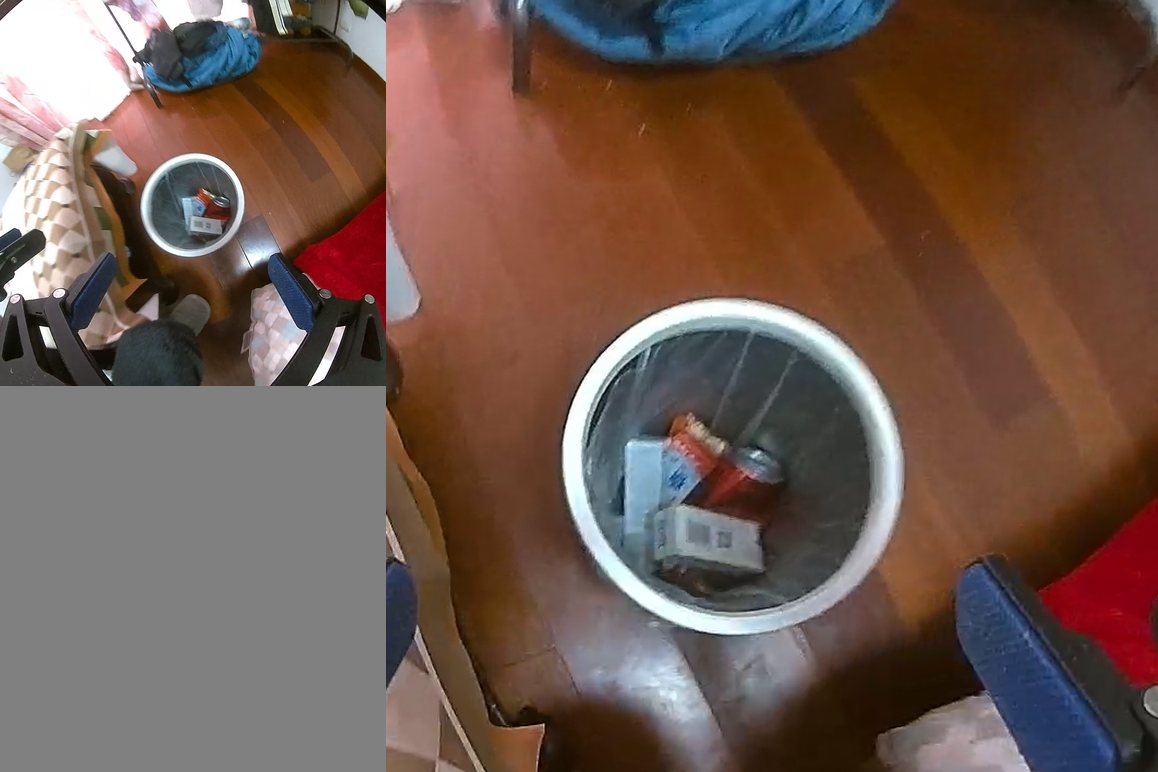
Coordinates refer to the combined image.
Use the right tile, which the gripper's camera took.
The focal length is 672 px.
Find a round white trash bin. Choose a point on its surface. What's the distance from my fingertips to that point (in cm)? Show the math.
Where the fingertips would meet: pixel (681, 541), depth: about 13.1 cm
Round white trash bin: pixel (597, 544), depth: about 42.9 cm
Ahead = object depth - fingertip depth = 42.9 - 13.1 = 29.8 cm
Right of the fingertips: about -5.6 cm
Down from the fingertips: about 8.1 cm
Total distance = sqrt(ahead^2 + right^2 + down^2) = sqrt(29.8^2 + (-5.6)^2 + 8.1^2) = 31.4 cm
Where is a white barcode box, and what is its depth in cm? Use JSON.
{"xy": [711, 540], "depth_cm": 57.4}
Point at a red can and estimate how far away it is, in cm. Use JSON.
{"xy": [741, 477], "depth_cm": 62.2}
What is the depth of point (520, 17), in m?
0.774
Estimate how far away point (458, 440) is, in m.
0.704
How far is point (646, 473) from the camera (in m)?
0.622
